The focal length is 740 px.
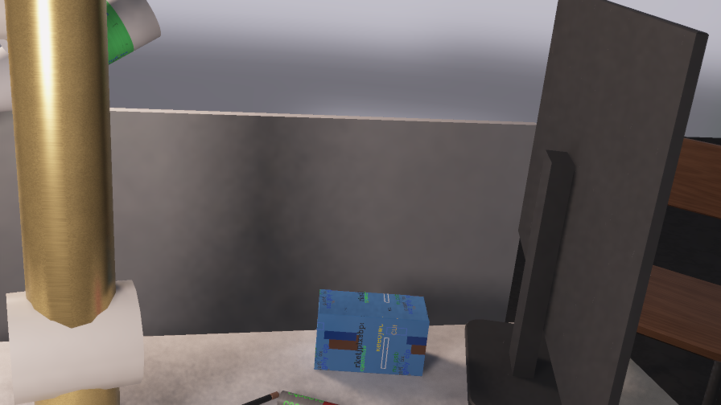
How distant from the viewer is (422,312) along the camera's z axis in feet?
2.88

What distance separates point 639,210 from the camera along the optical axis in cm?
55.4

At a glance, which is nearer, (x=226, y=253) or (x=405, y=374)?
(x=405, y=374)

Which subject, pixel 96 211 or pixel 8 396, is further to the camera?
pixel 8 396

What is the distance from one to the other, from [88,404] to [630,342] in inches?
17.02

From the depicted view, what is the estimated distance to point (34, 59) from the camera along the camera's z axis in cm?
50.9

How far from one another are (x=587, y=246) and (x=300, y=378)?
0.37 m

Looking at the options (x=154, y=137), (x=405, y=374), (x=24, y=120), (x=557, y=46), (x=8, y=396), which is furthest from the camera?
(x=154, y=137)

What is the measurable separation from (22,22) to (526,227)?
777mm

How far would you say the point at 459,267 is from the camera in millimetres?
1311

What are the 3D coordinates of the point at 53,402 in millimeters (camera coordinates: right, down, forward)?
(-248, 162, 593)

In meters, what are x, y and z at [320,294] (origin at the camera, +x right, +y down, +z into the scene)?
(-0.049, 0.113, 0.901)

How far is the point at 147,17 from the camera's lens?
0.91m

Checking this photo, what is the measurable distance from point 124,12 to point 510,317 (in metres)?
2.17

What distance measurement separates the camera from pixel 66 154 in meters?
0.53

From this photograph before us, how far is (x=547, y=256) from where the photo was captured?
2.737ft

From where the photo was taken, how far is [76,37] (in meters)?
0.51
